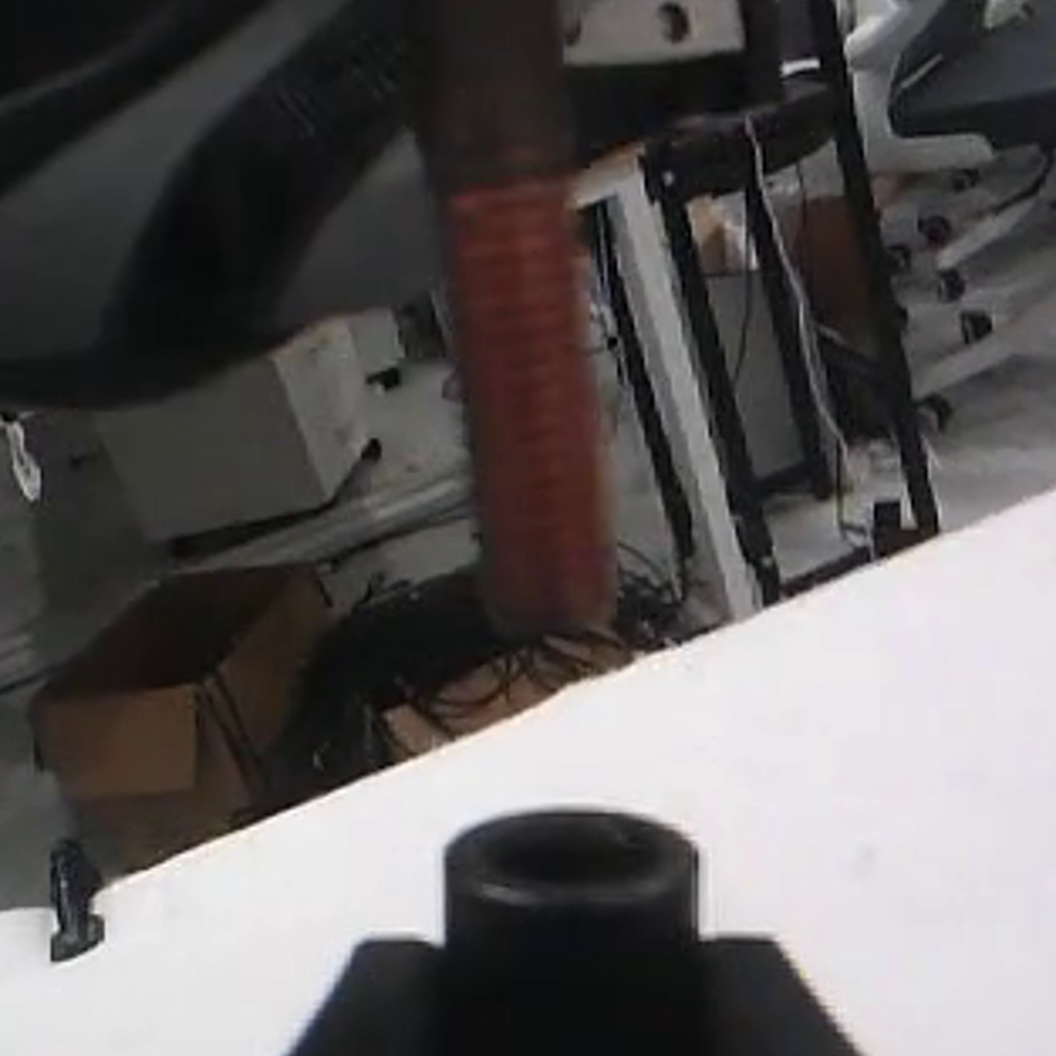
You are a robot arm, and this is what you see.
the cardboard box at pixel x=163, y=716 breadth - 1.5 ft
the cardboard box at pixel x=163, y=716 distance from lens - 6.8 ft
